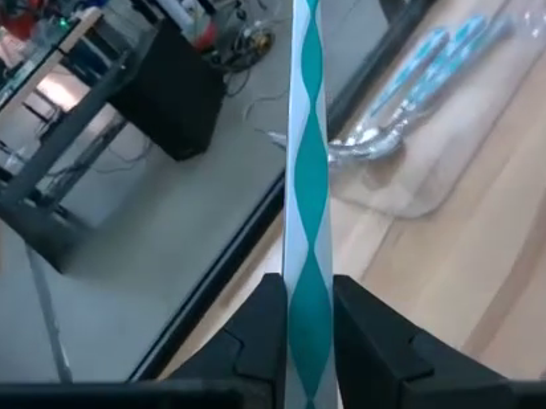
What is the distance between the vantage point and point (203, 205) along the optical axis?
87.22 inches

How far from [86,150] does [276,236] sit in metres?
2.928

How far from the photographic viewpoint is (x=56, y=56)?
7.853ft

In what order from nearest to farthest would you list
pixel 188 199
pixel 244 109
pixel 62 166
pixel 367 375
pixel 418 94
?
pixel 367 375 < pixel 418 94 < pixel 188 199 < pixel 244 109 < pixel 62 166

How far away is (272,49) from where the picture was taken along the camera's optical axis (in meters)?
2.792

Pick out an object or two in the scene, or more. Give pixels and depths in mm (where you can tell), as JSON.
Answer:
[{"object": "clear tray", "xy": [439, 122]}, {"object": "thin teal-and-white diamond-patterned handle", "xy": [306, 175], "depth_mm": 107}]

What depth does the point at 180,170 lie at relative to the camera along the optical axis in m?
2.594

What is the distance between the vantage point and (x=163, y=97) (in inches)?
92.09

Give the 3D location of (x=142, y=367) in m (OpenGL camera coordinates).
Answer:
(-0.129, -0.162, -0.417)

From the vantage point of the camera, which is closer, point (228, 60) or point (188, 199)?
point (188, 199)

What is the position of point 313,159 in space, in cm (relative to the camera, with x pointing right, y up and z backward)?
(1.0, 1.1, -10.9)

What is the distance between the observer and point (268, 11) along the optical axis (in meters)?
3.182

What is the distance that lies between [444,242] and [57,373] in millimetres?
2322

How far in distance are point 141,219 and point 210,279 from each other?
2210mm

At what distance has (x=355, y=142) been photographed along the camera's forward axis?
1.375 feet

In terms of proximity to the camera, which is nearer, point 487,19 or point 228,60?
point 487,19

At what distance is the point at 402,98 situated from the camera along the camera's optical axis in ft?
1.414

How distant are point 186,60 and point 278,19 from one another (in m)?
0.806
